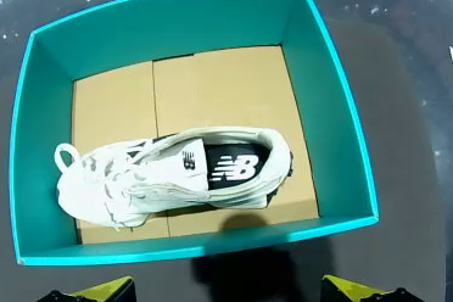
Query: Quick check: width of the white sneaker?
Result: 7.4 centimetres.
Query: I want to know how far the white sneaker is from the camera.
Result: 25.1 centimetres.
